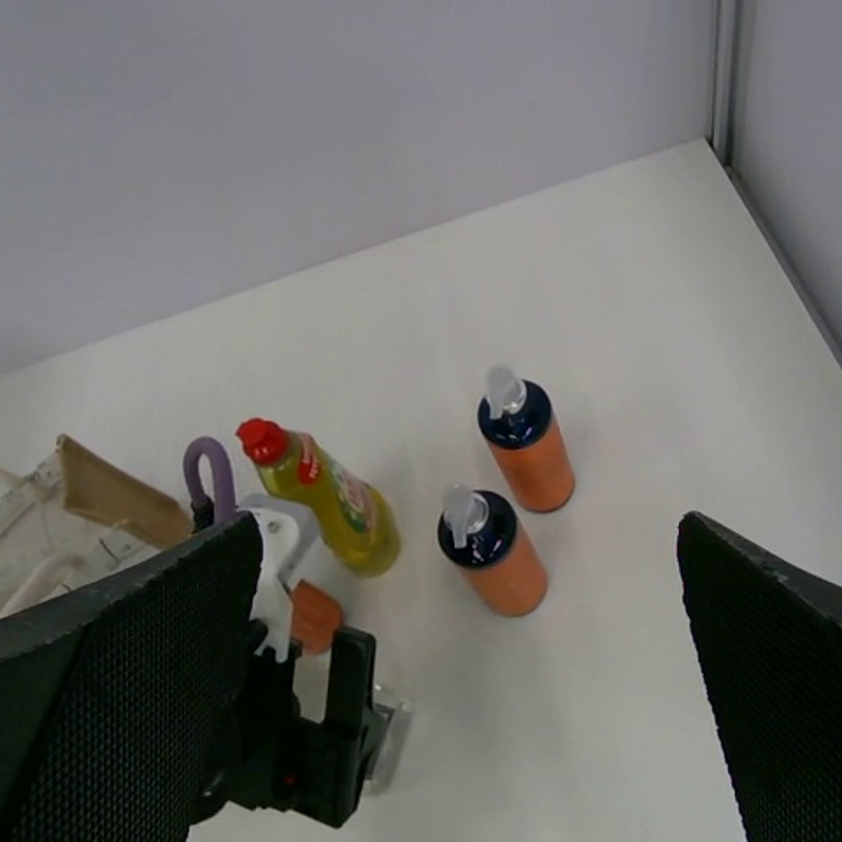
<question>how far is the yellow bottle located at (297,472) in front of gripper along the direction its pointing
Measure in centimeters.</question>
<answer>20.5</answer>
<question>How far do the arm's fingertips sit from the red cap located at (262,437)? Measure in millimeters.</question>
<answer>340</answer>
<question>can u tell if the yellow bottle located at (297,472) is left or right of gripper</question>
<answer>left</answer>
